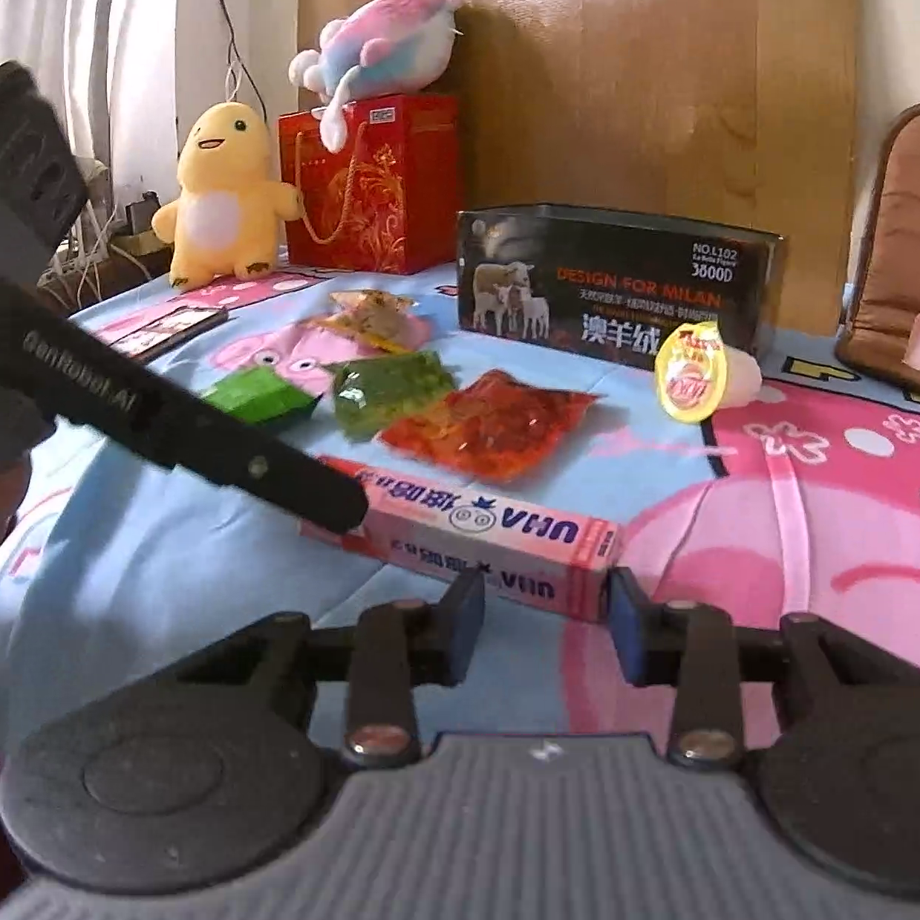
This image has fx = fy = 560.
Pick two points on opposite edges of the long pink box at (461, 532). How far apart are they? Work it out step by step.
True span ≈ 2.7 cm
Edge pixels: (449, 578), (473, 489)
Span in pixels = √((473 - 449)² + (578 - 489)²) = 92 px
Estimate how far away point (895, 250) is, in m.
0.378
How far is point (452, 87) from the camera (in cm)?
52.6
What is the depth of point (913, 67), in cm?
30.1
